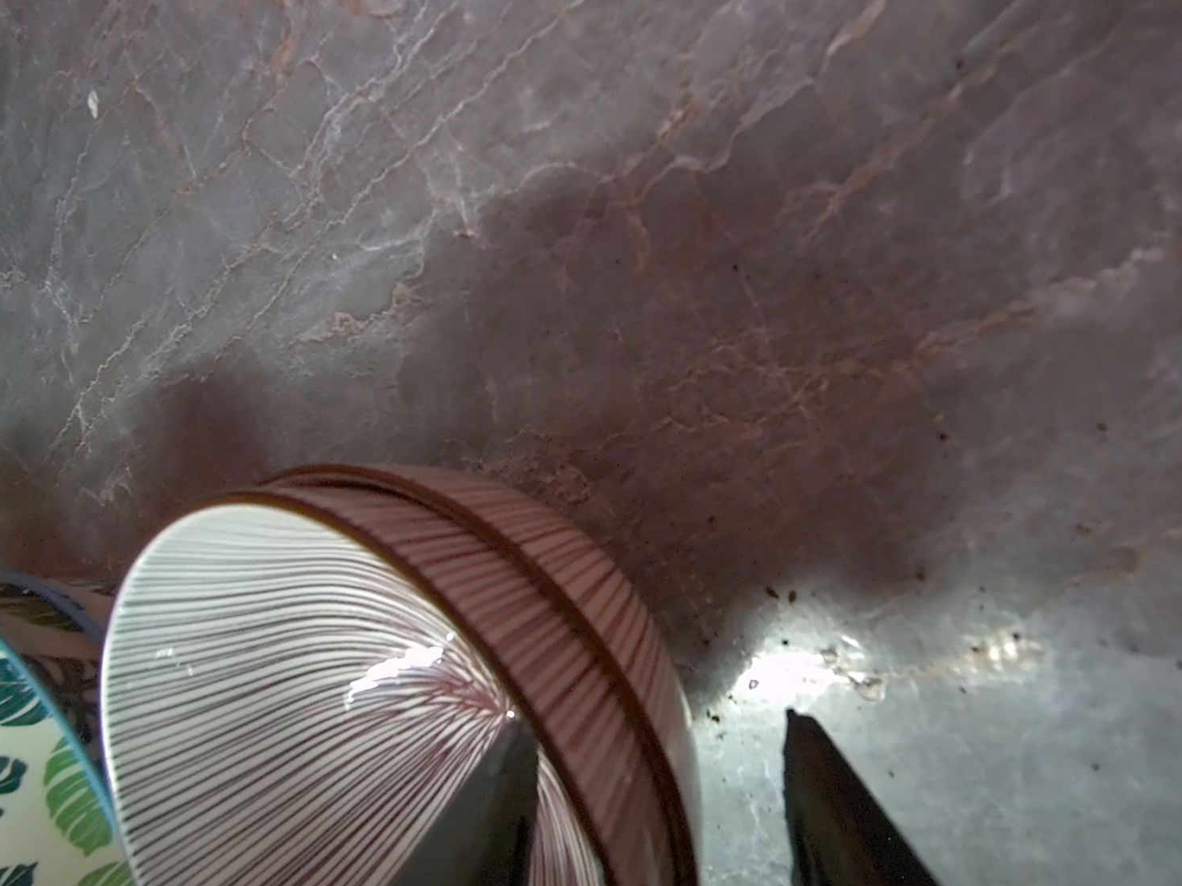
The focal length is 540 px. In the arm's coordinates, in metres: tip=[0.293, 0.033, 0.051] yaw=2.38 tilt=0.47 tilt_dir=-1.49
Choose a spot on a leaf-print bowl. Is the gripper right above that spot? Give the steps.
Leaf-print bowl: at (40, 783)
Going straight down, the gripper lands at: (714, 638)
Error right in the image ≈ -0.209 m
Error up in the image ≈ -0.064 m
Image right, in the arm's axes = (cos(yaw), sin(yaw)) = (cos(2.38), sin(2.38)) = (-0.724, 0.690)
Image up, in the arm's axes = (-sin(yaw), cos(yaw)) = (-0.690, -0.724)
Move = error right · image right + error up · image up = -0.209 · (-0.724, 0.690) + (-0.064) · (-0.690, -0.724) = (0.195, -0.098) m
Target = tip + move = (0.293, 0.033) + (0.195, -0.098) = (0.488, -0.065) m
Distance to move = √(0.195² + (-0.098)²) = 0.218 m
Lined up (within 0.02 m)? 0.218 ≥ 0.02, so no
